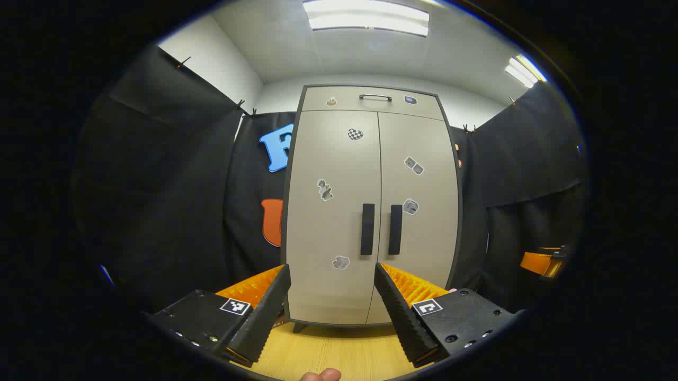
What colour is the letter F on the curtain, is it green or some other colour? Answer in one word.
Blue
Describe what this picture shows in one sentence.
A fisheye view shows two gripper jaws in front of a closed, light-coloured cabinet with stickers and dark handles, with black curtains on both sides.
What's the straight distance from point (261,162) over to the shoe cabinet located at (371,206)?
Approximately 0.785 meters
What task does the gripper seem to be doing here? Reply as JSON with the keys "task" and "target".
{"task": "probably approaching to open the doors", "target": "cabinet"}
